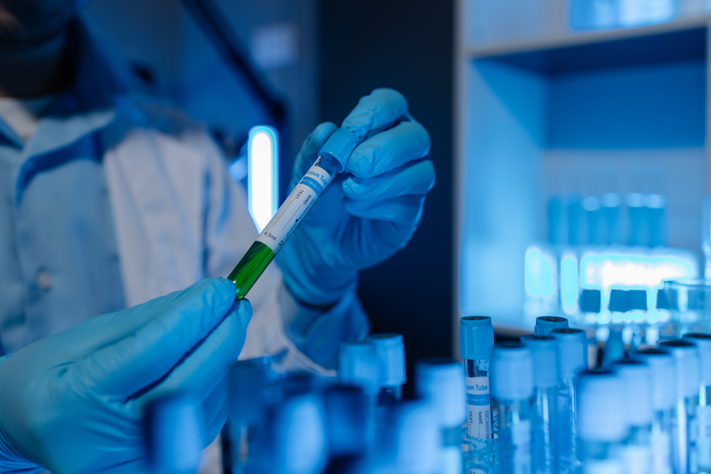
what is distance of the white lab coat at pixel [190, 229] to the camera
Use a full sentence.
The white lab coat at pixel [190, 229] sits 723 millimeters from the camera.

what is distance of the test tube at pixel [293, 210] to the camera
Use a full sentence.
The test tube at pixel [293, 210] sits 422 millimeters from the camera.

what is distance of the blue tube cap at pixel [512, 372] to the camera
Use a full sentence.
The blue tube cap at pixel [512, 372] sits 333 millimeters from the camera.

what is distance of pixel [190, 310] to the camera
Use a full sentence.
Pixel [190, 310] sits 379 millimeters from the camera.

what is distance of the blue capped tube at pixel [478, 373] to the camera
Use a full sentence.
The blue capped tube at pixel [478, 373] sits 372 millimeters from the camera.

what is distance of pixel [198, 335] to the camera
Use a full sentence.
Pixel [198, 335] sits 387 millimeters from the camera.

